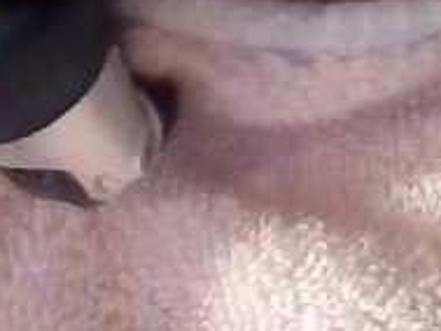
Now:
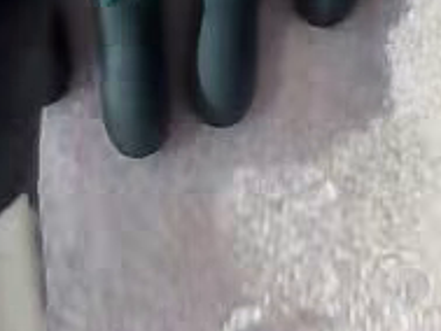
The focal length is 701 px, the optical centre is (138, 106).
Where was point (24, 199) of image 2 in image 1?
on the gripper
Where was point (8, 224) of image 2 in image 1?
on the gripper
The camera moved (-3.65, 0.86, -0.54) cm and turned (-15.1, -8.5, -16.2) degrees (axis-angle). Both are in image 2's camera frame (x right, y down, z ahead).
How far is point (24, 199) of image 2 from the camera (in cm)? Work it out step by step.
Match in image 1: it moves with the camera, so can't triangulate
Estimated depth: about 7.0 cm
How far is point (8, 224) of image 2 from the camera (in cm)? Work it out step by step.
Match in image 1: it moves with the camera, so can't triangulate
Estimated depth: about 6.8 cm
